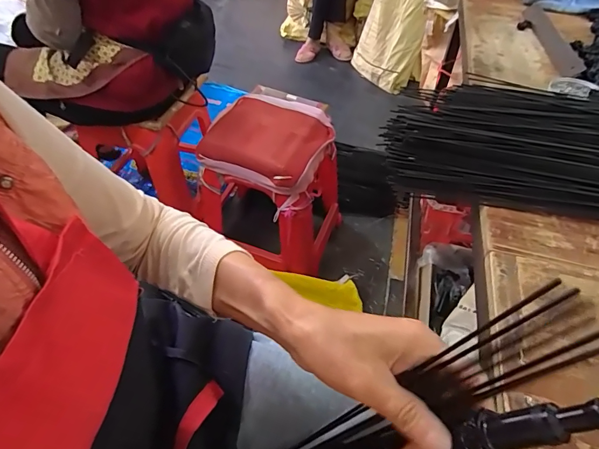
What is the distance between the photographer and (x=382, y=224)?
57.41 inches

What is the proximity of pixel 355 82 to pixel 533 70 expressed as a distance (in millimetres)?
1375

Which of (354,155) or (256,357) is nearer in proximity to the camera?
(256,357)

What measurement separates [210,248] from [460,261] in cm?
91.0

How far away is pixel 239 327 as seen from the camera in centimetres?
52.6

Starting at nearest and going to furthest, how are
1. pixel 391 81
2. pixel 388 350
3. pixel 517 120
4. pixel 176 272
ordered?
pixel 388 350
pixel 176 272
pixel 517 120
pixel 391 81

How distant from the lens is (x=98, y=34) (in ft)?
2.906

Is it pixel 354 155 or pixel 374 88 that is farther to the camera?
pixel 374 88

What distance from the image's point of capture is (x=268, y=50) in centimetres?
231.3

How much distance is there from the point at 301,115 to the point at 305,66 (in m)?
1.166

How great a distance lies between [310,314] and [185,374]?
0.235 meters

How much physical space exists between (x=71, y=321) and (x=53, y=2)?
0.802 meters

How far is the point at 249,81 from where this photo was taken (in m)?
2.022

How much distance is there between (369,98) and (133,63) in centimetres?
123.8

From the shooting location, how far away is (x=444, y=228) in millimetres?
999

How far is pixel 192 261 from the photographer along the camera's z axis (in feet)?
1.211

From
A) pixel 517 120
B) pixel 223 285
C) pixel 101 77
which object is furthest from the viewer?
pixel 101 77

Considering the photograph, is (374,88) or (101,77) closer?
(101,77)

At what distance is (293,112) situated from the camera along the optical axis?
1.072 m

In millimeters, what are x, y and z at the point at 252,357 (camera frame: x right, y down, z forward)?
(-55, 156, 469)

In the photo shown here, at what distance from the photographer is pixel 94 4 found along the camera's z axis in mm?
825

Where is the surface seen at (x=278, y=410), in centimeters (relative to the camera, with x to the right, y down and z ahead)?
(-2.2, 19.8, 42.7)

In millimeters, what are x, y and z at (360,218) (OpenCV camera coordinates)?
(220, -21, 1454)
